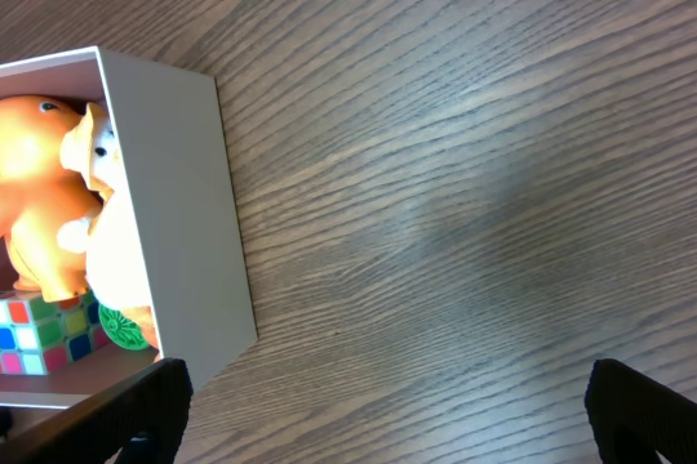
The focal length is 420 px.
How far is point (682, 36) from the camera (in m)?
0.218
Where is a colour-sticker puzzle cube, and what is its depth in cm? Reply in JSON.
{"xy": [34, 334], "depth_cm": 28.2}
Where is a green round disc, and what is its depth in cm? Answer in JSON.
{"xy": [123, 330], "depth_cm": 30.2}
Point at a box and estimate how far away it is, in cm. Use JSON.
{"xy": [160, 97], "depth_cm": 23.3}
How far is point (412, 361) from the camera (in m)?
0.287
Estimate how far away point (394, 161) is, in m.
0.265
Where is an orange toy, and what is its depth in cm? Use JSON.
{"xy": [40, 197], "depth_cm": 26.8}
